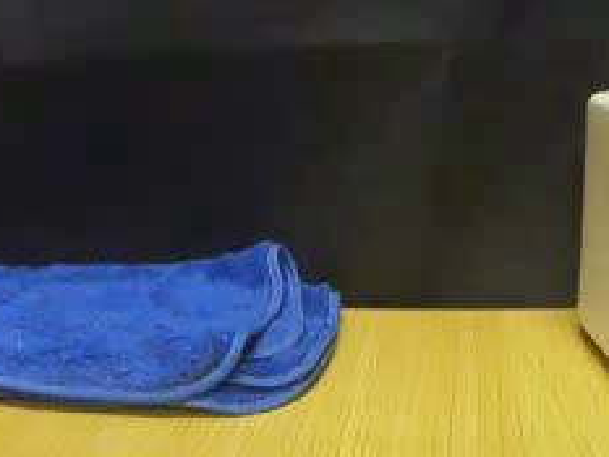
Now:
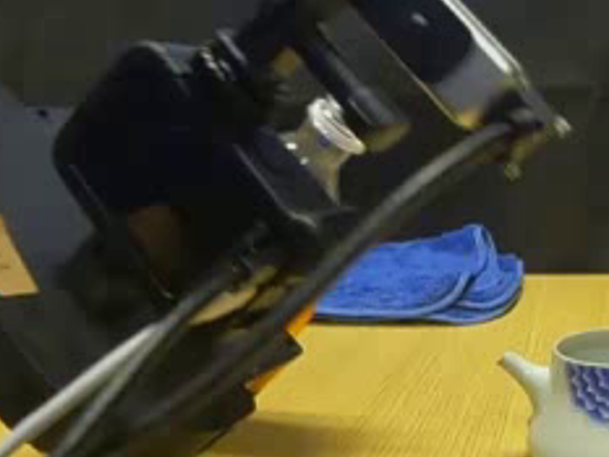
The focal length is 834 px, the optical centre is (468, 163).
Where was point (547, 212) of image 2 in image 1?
[373, 211]
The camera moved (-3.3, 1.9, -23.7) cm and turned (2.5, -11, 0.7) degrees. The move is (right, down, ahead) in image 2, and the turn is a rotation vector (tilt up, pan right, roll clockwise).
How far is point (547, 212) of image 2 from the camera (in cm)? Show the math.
Same point in image 1: (373, 211)
Lens distortion: too large to triangulate
Depth: about 77.8 cm
